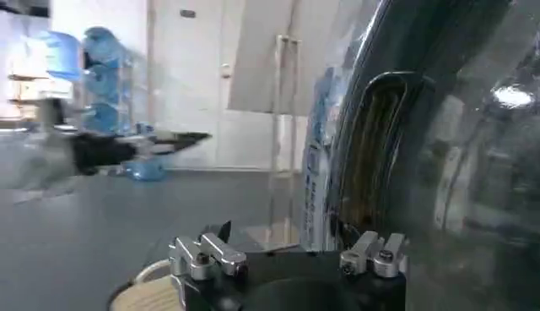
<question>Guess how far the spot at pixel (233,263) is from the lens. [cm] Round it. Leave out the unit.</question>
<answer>13</answer>
